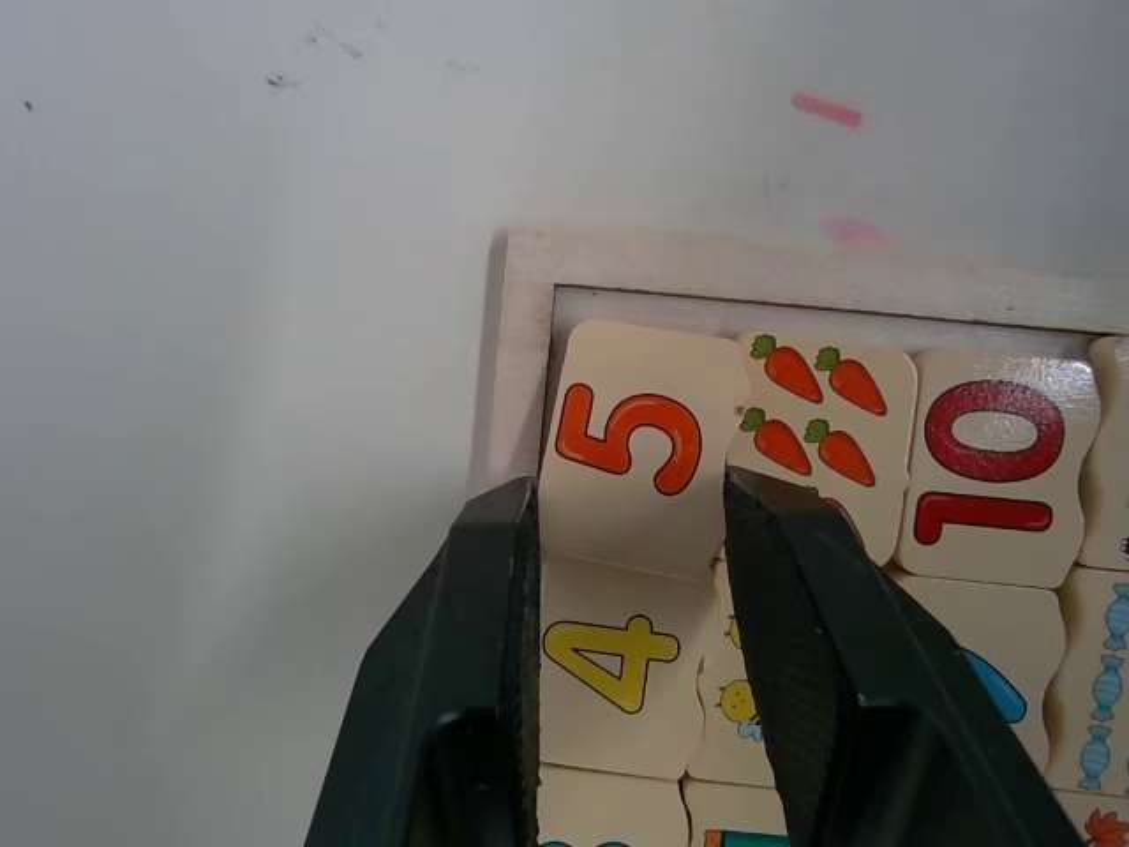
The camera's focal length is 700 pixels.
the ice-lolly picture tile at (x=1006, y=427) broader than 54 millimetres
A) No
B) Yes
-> A
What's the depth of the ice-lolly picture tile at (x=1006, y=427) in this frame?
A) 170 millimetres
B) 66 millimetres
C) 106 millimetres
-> C
